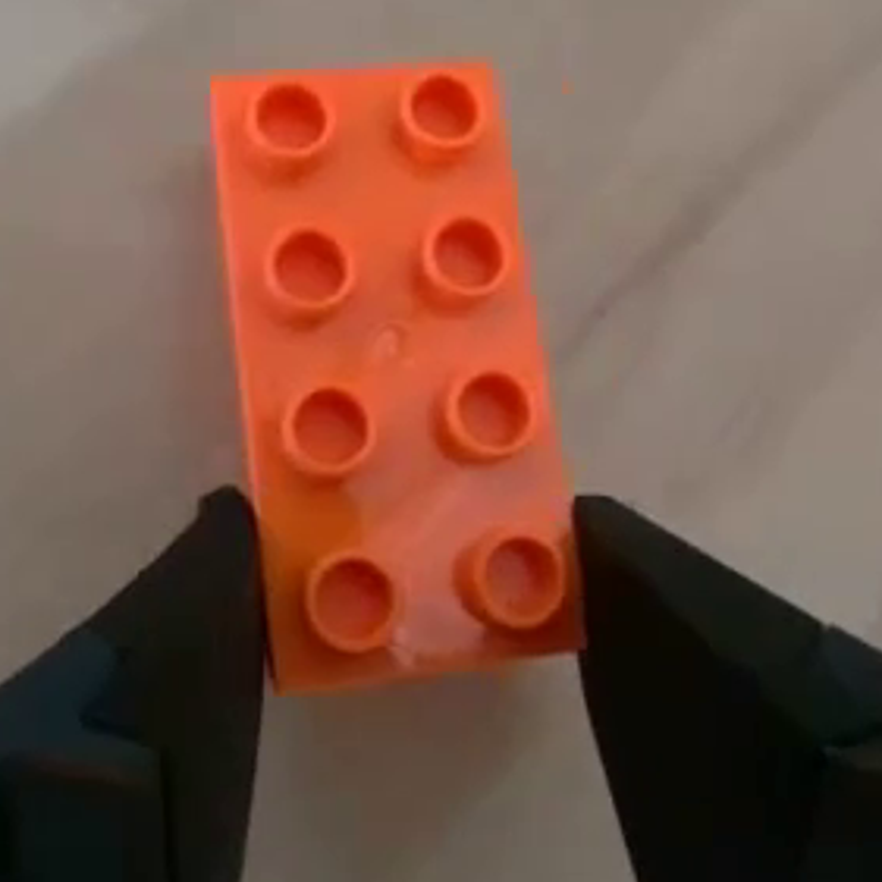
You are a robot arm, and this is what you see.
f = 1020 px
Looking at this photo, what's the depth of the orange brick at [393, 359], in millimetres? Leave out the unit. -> 97
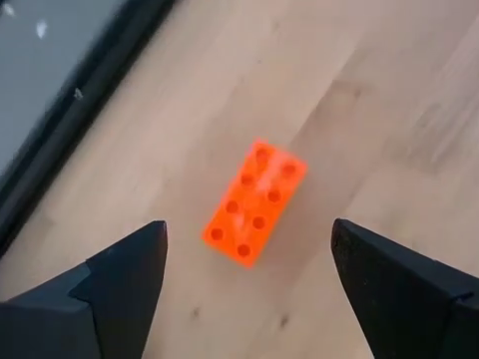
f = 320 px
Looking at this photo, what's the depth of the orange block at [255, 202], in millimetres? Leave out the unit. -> 167
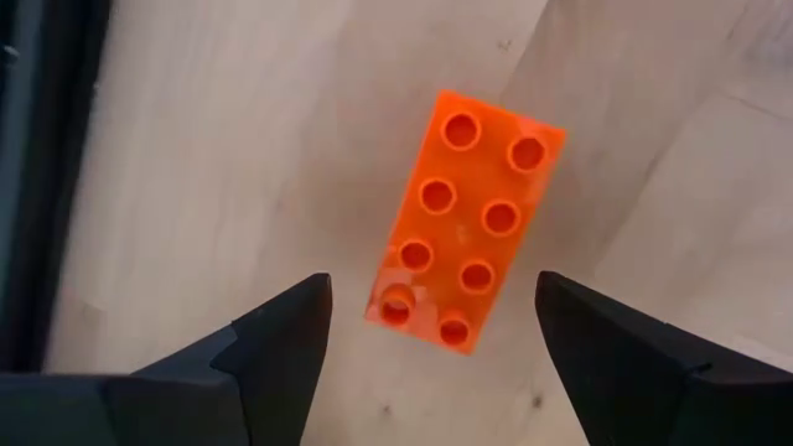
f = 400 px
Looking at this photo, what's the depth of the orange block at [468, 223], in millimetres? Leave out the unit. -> 95
